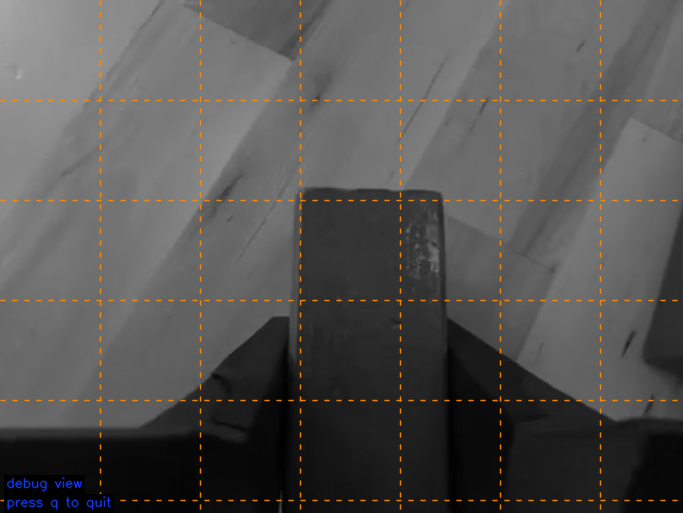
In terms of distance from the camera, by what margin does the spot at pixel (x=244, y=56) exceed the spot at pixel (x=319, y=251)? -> 0.040 m
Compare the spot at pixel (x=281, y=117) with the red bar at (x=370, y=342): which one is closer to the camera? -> the red bar at (x=370, y=342)
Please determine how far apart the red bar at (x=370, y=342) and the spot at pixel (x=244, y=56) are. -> 0.090 m
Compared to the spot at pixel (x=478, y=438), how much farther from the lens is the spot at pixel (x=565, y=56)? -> 0.059 m
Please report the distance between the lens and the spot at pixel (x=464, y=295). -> 0.117 m
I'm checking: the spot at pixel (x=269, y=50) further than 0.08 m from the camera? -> yes
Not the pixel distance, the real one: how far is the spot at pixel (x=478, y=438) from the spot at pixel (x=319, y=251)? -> 0.042 m
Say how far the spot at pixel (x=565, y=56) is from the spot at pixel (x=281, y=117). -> 0.082 m
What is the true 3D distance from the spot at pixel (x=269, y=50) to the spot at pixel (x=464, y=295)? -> 0.086 m
